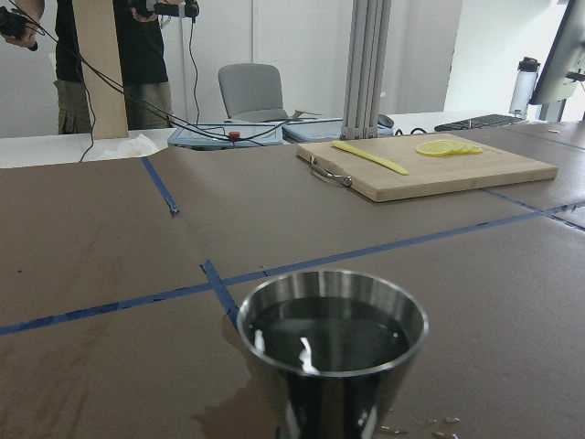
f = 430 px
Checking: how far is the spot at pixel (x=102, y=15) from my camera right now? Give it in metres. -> 1.083 metres.
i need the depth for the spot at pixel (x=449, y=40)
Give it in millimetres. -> 2447 millimetres.
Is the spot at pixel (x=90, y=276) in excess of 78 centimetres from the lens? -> No.
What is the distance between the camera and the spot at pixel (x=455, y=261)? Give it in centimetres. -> 39.5 centimetres.
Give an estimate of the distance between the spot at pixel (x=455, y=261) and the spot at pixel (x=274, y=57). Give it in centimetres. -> 251.6 centimetres.
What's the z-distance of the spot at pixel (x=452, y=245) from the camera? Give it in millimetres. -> 424 millimetres.
